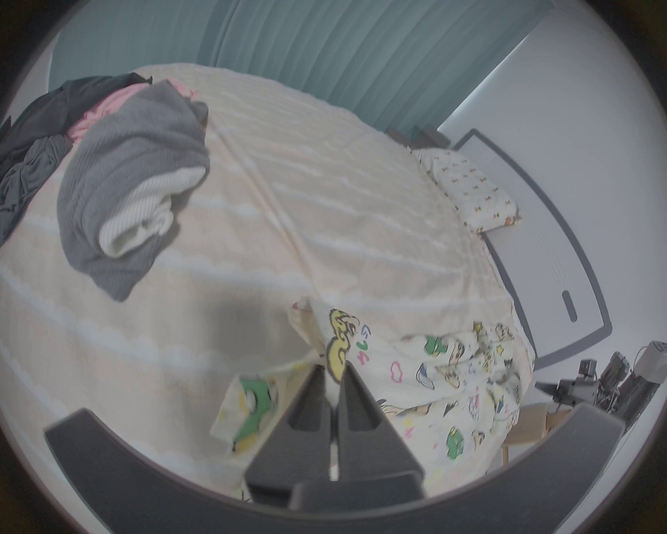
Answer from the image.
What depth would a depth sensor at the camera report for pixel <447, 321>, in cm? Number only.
26.4
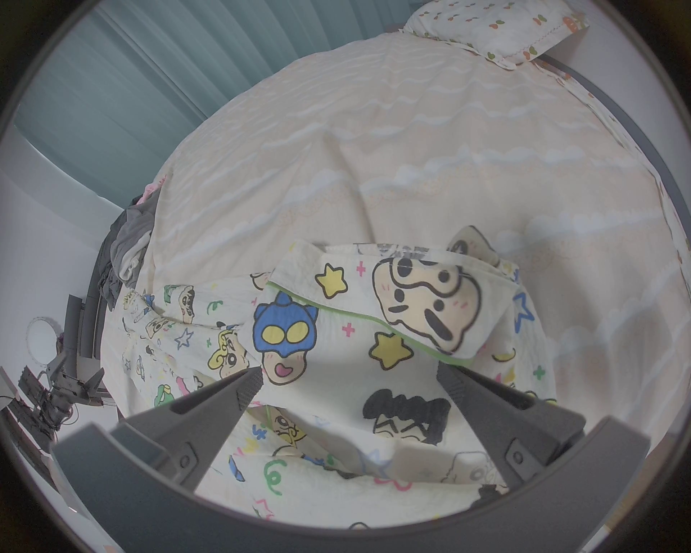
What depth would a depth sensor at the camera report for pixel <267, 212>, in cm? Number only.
17.6
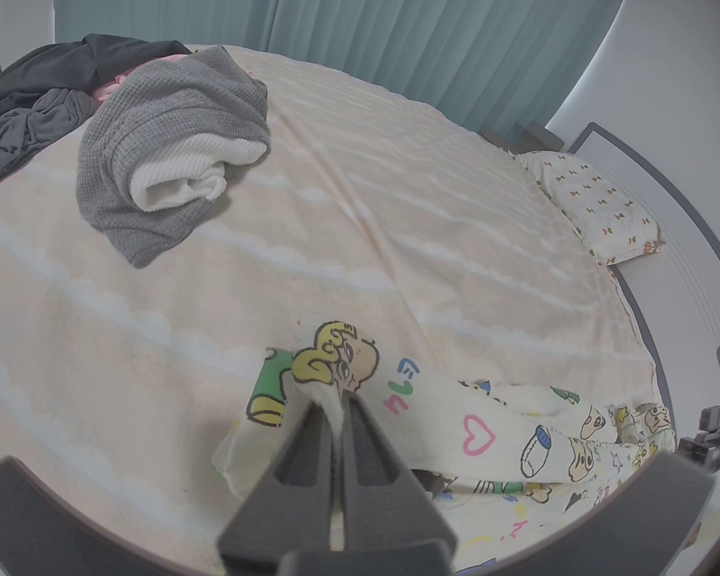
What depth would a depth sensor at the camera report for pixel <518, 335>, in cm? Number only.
19.9
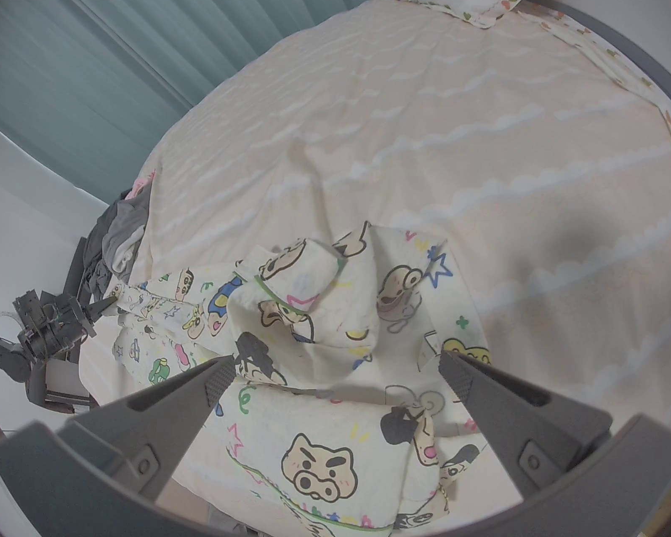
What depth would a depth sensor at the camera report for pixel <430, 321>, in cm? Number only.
14.3
